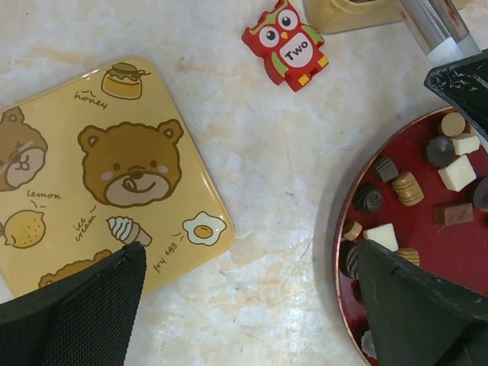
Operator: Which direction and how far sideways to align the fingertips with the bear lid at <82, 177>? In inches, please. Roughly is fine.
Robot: left 5 inches
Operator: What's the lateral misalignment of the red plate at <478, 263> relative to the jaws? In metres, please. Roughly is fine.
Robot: right 0.24 metres
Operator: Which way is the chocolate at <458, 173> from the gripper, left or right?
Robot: right
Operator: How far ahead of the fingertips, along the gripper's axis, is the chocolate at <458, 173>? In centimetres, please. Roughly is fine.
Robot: 17 centimetres
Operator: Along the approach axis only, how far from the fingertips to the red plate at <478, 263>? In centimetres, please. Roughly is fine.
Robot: 12 centimetres
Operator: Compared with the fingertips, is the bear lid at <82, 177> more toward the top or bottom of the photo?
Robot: top
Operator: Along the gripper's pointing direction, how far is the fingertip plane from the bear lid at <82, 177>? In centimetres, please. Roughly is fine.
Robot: 12 centimetres
